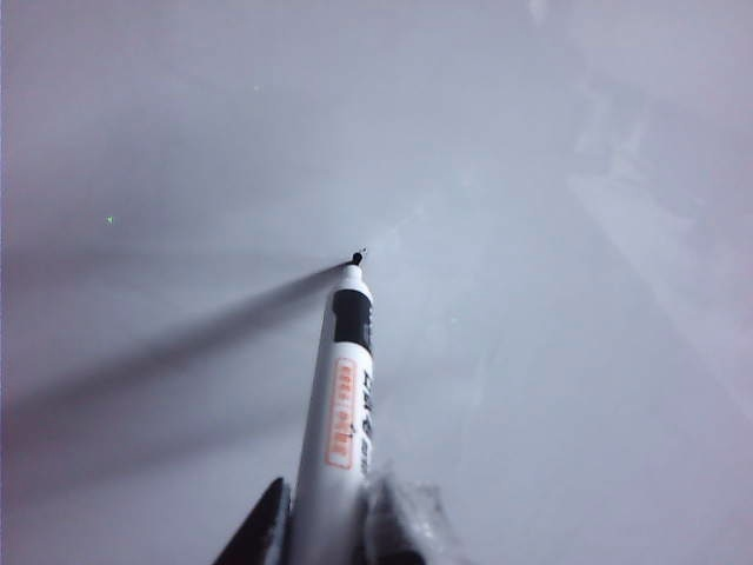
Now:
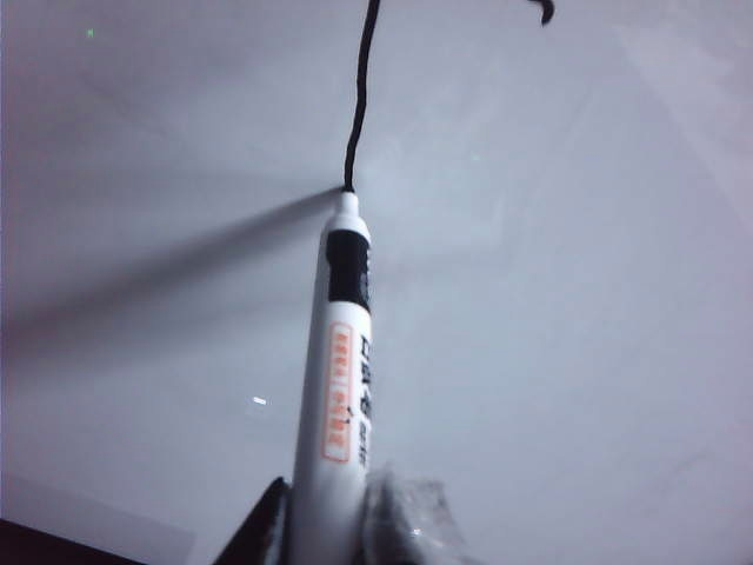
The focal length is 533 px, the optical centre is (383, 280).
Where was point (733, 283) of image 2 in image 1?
[633, 484]
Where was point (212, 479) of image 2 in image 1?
out of view
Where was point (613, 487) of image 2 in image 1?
out of view
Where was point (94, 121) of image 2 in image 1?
[131, 362]
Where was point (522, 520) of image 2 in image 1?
out of view
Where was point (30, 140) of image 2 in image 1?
[77, 374]
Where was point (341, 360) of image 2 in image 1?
moved
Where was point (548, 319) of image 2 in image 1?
[494, 514]
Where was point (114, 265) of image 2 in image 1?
[130, 468]
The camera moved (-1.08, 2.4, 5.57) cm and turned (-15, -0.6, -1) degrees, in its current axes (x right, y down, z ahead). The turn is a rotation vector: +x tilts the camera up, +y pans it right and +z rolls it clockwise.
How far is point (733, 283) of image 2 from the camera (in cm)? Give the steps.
Same point in image 1: (633, 484)
Lens distortion: small
With the camera's turn undone = (633, 484) rotated by (15, 0.6, 1) degrees = (622, 340)
Parallax in x = 622 - 733 = -111 px
Pixels from centre = 622 - 383 = 239 px
Depth = (focal length · move right - pixels from centre · move ahead) / parallax = (533 · (-1.08) - 239 · 5.57) / (-111) = (-575.64 - 1331.23) / (-111) = -1906.87 / (-111) = 17.2 cm
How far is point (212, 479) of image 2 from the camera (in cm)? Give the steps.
Same point in image 1: out of view, so can't triangulate
Depth by eye ≈ 32.6 cm
